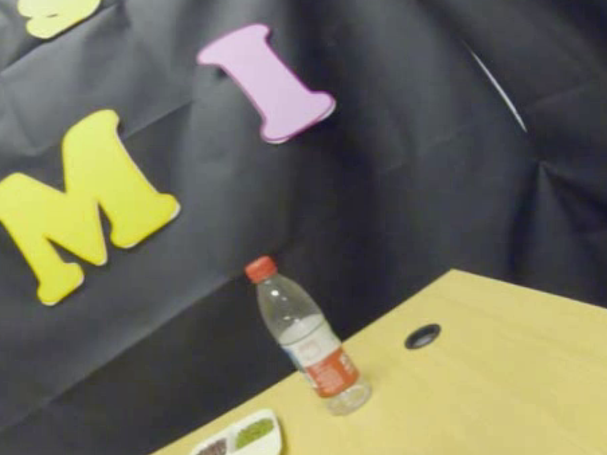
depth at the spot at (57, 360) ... 74.3 centimeters
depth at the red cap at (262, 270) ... 47.8 centimeters
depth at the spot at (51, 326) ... 75.2 centimeters
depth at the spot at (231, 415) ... 65.4 centimeters
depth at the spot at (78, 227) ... 78.8 centimeters
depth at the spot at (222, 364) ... 80.7 centimeters
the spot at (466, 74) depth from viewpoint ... 84.6 centimeters
